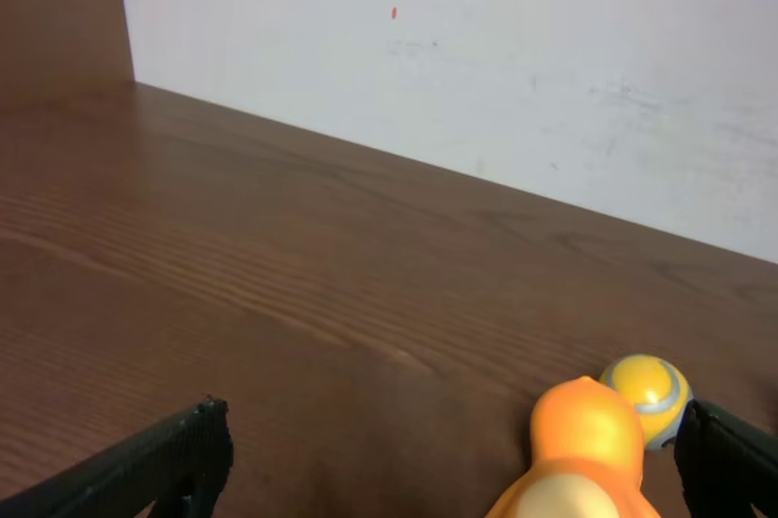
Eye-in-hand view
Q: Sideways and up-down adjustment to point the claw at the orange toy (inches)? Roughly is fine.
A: 2 inches right, 4 inches down
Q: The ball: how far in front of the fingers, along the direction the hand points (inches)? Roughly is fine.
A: 6 inches
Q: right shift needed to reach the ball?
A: yep
